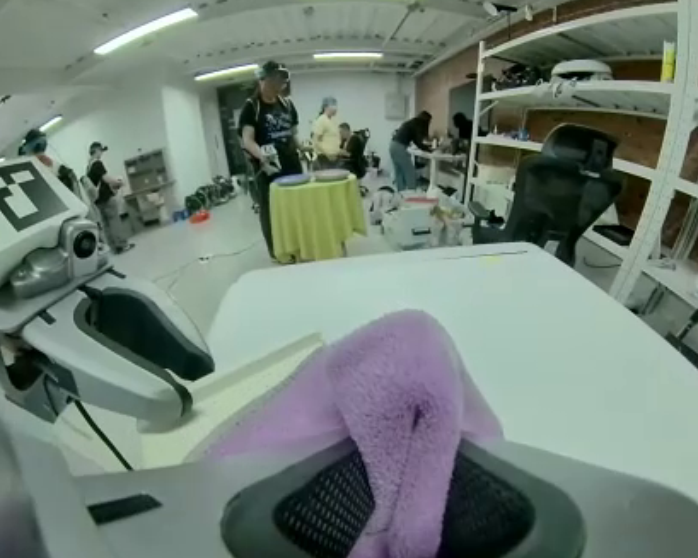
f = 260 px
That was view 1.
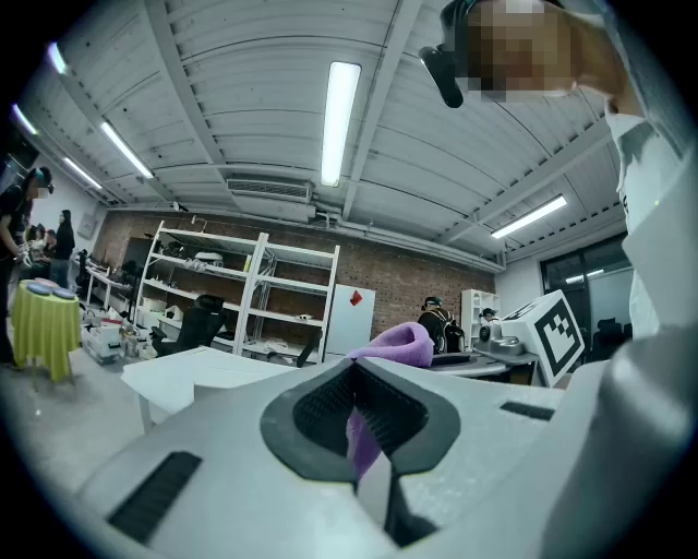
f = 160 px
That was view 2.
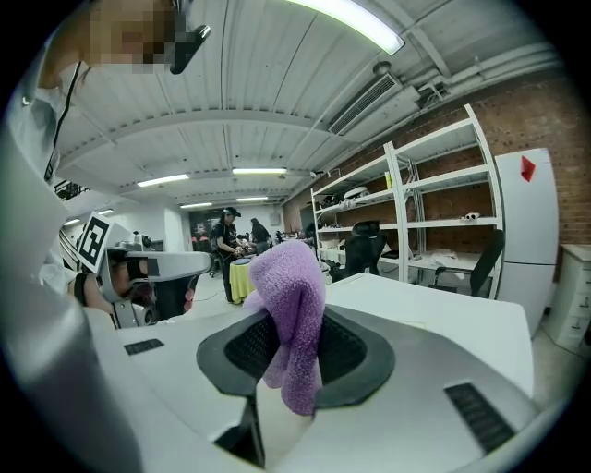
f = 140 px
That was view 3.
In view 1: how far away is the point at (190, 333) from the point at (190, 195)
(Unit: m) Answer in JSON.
{"estimate_m": 5.38}
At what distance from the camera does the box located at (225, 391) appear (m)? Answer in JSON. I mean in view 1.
{"estimate_m": 0.15}
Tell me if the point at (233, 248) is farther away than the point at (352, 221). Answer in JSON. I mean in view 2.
{"estimate": false}
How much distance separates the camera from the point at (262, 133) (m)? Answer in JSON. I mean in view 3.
{"estimate_m": 2.17}
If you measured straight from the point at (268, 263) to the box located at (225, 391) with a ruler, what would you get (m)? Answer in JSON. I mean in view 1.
{"estimate_m": 2.31}
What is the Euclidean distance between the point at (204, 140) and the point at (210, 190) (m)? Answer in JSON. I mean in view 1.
{"estimate_m": 1.35}
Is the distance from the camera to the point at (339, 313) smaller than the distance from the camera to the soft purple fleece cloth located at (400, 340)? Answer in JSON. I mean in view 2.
{"estimate": false}
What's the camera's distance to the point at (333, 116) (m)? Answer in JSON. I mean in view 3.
{"estimate_m": 1.88}
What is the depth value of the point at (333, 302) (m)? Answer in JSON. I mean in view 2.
{"estimate_m": 2.00}
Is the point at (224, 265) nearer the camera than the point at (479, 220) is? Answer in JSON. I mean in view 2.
{"estimate": false}
